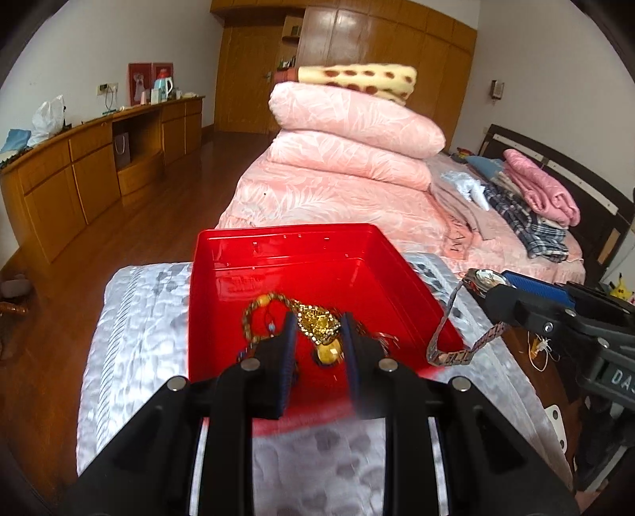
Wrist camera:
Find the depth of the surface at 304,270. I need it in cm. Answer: I'd estimate 35.0 centimeters.
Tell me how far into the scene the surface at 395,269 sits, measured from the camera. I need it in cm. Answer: The camera is 31.1 centimeters from the surface at 395,269.
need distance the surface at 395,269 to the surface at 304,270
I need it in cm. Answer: About 12.8 centimeters, straight-line.
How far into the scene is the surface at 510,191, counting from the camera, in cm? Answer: Around 87.6 centimeters.
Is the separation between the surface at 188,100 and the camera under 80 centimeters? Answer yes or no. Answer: no
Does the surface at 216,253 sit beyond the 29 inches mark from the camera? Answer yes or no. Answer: no
